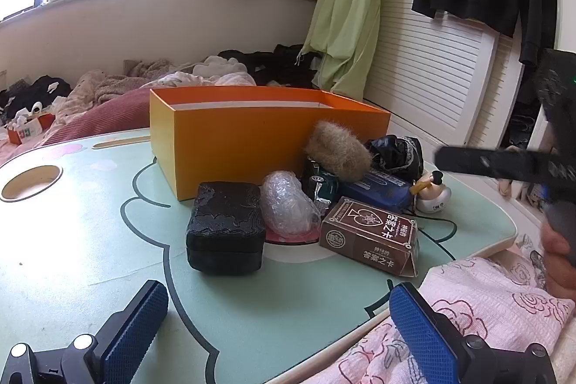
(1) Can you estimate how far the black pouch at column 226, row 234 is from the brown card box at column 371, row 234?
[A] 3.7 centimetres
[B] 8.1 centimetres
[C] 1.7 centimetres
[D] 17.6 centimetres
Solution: B
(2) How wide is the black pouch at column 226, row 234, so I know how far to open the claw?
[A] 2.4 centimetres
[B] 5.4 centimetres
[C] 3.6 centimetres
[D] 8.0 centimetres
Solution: C
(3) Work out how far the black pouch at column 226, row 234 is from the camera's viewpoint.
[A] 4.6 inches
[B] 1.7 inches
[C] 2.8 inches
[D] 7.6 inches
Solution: A
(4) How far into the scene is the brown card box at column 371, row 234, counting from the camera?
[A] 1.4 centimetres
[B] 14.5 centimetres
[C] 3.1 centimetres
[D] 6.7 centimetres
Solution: B
